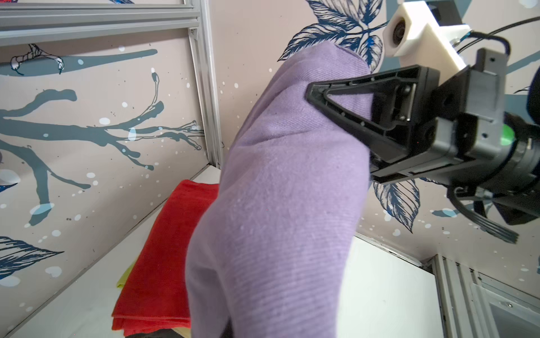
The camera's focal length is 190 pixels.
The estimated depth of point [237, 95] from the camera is 53.4 cm.
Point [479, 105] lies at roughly 9.9 cm from the camera.
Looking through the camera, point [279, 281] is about 6.4 cm away.
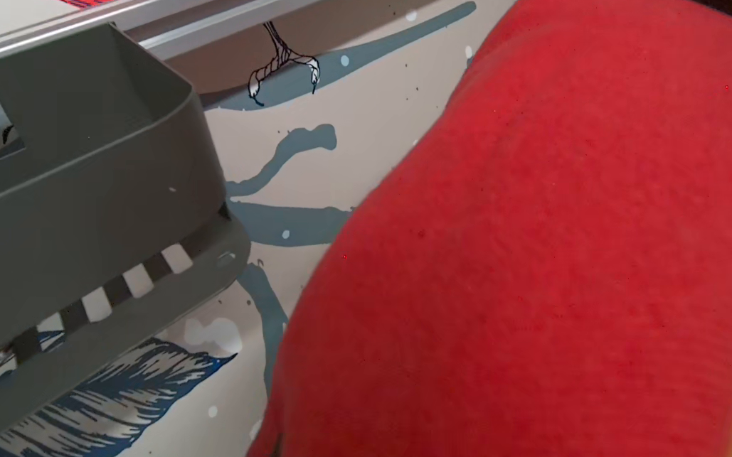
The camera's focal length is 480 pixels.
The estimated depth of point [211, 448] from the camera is 35.5 cm.
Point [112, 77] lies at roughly 21.1 cm from the camera.
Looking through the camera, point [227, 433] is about 35.9 cm away.
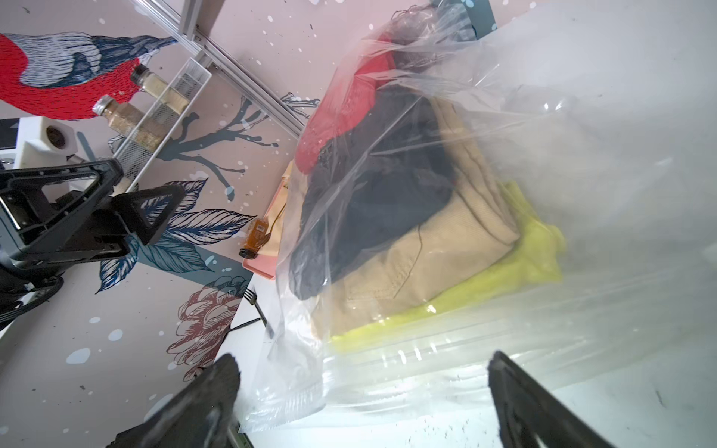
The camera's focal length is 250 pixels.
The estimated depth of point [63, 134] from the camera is 53.4 cm.
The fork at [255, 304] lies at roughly 60.4 cm from the camera.
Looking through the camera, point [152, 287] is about 62.2 cm away.
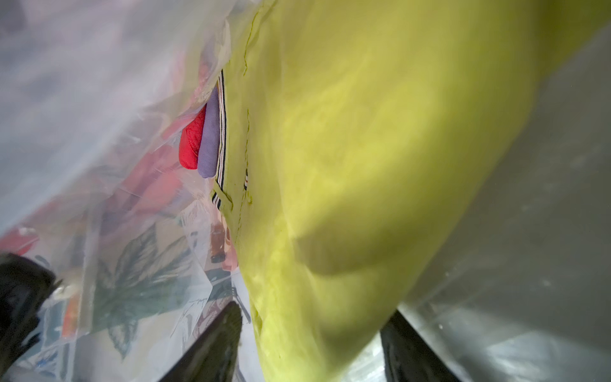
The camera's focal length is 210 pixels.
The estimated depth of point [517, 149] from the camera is 6.5 cm.
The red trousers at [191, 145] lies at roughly 39.9 cm from the camera.
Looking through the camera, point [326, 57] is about 8.1 cm away.
